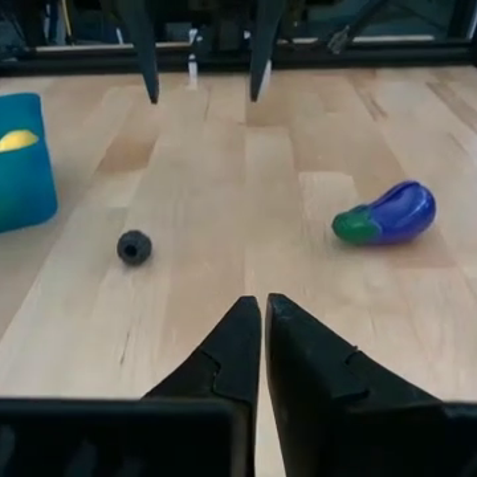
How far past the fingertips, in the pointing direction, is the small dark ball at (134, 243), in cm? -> 16.9
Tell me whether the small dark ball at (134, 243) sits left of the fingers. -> Yes
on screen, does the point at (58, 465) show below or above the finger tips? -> Below
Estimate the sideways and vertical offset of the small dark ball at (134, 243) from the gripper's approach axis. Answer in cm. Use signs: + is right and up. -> -6.4, -4.1
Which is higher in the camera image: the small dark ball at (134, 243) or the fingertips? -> The small dark ball at (134, 243)
